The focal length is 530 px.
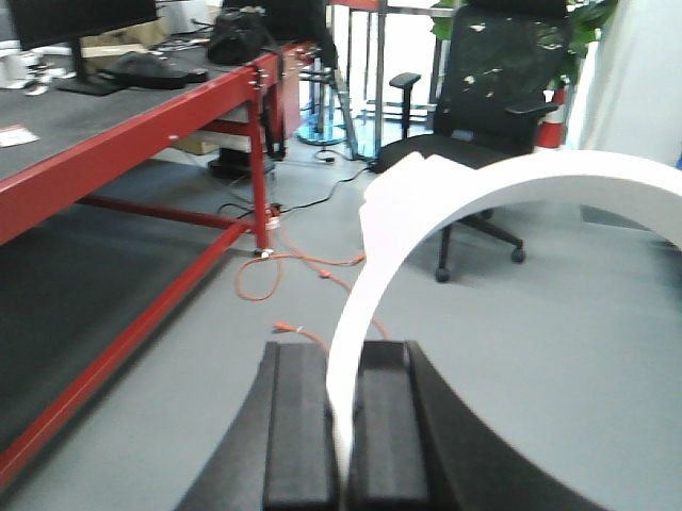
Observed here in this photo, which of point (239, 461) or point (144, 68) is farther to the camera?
point (144, 68)

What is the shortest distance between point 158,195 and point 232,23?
3.608 ft

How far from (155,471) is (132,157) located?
76.5cm

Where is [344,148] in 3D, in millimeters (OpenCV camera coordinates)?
(29, -529, 3086)

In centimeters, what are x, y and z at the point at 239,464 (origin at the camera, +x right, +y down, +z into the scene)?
(-1.4, 3.3, 7.6)

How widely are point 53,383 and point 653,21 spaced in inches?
93.28

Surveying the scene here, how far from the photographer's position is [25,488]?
1255 mm

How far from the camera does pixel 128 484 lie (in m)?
1.264

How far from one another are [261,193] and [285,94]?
402 millimetres

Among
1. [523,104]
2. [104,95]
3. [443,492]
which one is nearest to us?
[443,492]

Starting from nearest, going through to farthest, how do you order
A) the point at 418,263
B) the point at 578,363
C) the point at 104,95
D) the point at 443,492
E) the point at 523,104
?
the point at 443,492 < the point at 104,95 < the point at 578,363 < the point at 523,104 < the point at 418,263

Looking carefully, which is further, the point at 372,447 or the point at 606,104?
the point at 606,104

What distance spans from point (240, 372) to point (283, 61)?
109.5 centimetres

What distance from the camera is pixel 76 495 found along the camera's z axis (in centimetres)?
123.9

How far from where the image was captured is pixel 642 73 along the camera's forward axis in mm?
2053

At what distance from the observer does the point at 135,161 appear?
1.247 meters

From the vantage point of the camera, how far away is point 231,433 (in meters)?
0.085

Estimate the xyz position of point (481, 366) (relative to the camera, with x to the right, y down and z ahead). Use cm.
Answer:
(43.1, 39.2, 161.0)

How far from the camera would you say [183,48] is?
74.99 inches

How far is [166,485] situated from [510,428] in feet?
2.907

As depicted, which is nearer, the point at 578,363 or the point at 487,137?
the point at 578,363

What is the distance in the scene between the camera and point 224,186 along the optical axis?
8.603 ft

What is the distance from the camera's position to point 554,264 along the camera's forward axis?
209.9 centimetres
